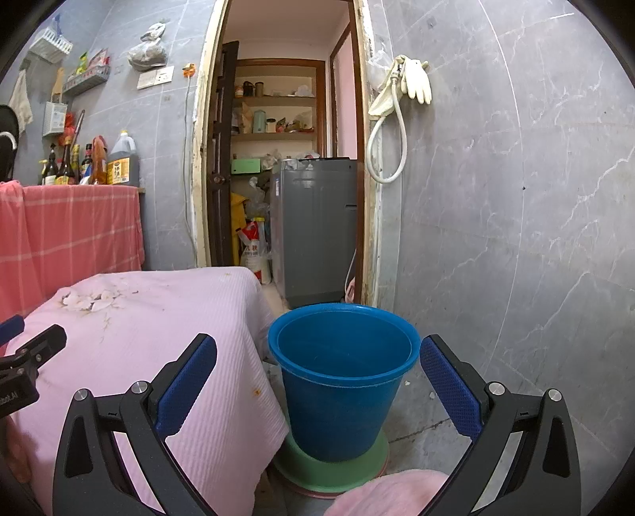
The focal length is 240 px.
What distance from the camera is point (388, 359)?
1.524 feet

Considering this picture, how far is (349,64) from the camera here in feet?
4.385

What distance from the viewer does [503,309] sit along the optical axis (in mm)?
485

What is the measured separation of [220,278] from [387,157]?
2.745 feet

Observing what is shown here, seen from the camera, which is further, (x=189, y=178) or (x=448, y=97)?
(x=189, y=178)

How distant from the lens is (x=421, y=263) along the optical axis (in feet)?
2.843

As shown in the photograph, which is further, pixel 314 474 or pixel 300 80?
pixel 300 80

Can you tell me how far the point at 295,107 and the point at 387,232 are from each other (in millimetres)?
1740

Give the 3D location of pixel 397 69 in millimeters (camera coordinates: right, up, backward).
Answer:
(318, 757, -680)

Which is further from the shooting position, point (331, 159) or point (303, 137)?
point (303, 137)

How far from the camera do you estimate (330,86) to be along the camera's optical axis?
1.773m

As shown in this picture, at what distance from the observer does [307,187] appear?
125.5 cm

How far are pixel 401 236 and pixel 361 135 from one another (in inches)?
18.92

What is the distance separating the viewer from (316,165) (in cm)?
123.7

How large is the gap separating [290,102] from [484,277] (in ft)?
7.165

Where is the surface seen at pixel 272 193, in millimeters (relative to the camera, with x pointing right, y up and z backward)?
(-288, 479, -1573)

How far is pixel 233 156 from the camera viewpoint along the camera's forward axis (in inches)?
76.37
